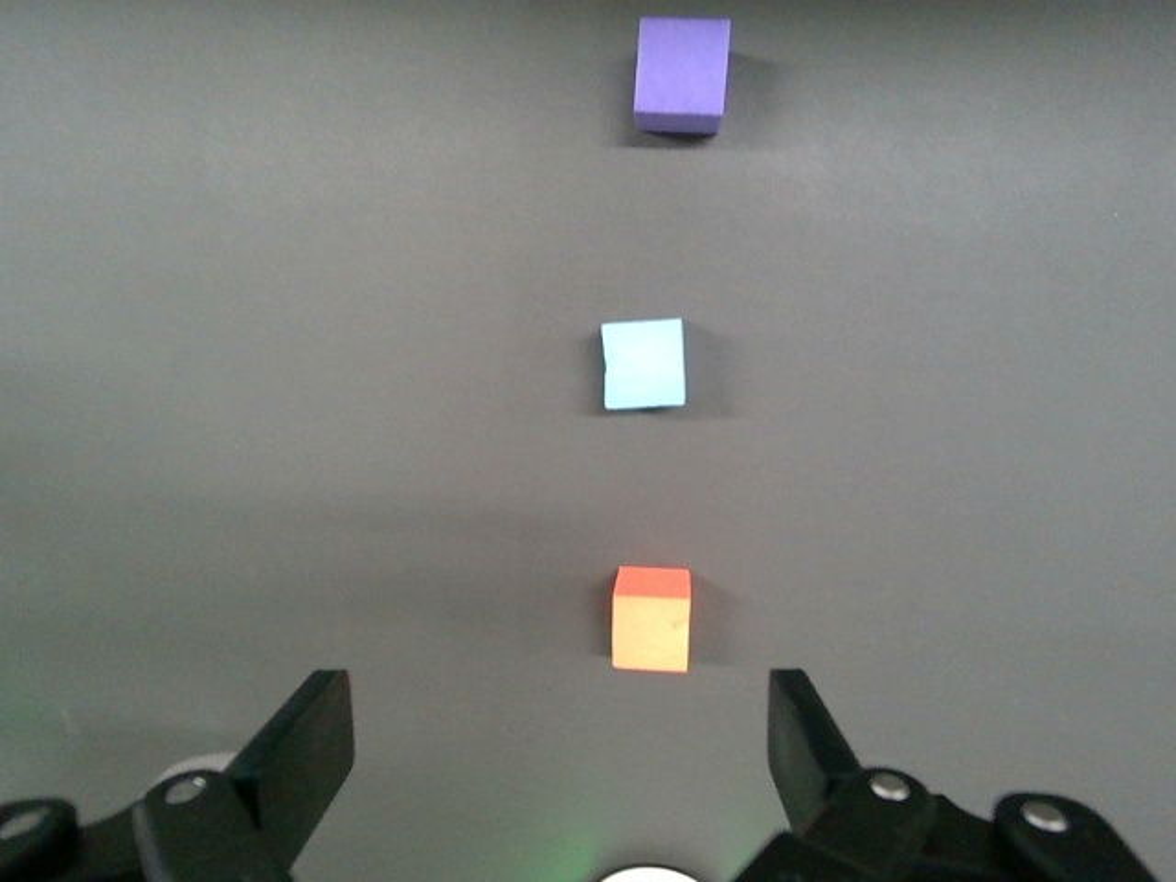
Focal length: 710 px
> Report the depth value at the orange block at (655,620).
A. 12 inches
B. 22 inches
B
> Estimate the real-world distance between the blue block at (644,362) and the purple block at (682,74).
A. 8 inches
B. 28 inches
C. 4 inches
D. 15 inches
A
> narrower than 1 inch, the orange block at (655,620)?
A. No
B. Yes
A
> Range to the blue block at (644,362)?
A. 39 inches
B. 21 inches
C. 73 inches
B
